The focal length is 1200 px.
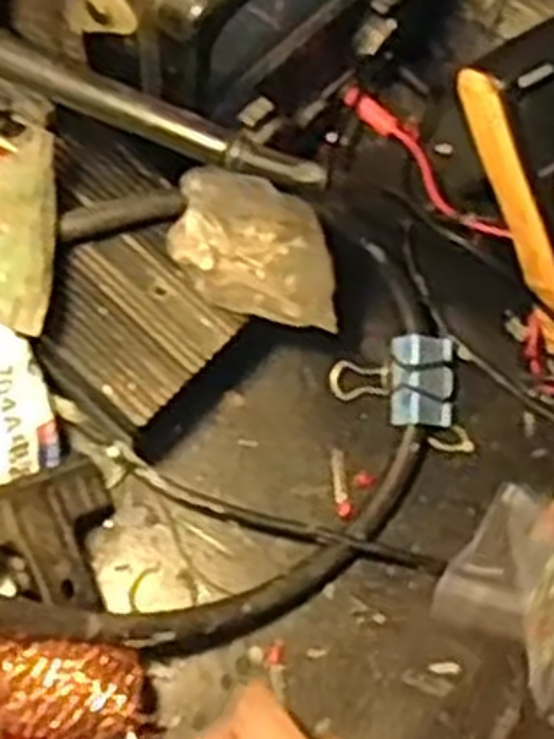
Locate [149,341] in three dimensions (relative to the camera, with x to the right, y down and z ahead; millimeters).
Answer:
(-57, -12, 528)

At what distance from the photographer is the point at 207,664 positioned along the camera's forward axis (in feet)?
1.774

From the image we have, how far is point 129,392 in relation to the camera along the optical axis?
52.0 cm

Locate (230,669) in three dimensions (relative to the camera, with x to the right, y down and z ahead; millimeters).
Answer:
(-21, 135, 542)

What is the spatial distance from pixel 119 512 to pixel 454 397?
6.66 inches

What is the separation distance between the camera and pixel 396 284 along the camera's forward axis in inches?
22.27

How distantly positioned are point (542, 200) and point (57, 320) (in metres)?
0.216

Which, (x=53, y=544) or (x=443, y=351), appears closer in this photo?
(x=53, y=544)

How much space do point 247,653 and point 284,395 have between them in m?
0.123

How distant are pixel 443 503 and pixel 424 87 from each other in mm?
213

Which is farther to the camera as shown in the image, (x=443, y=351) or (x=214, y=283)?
(x=443, y=351)

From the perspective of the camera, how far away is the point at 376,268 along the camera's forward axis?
56.6 centimetres

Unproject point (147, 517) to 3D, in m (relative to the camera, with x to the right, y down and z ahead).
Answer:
(-0.061, 0.069, 0.559)

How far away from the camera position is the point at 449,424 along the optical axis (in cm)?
57.9

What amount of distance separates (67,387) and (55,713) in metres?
0.138

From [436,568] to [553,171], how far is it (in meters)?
0.182

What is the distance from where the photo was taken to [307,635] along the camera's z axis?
0.547m

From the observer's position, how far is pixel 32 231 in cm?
49.0

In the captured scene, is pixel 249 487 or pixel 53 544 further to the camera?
pixel 249 487

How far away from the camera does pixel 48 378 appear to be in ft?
1.717

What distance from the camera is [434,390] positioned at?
1.899 feet
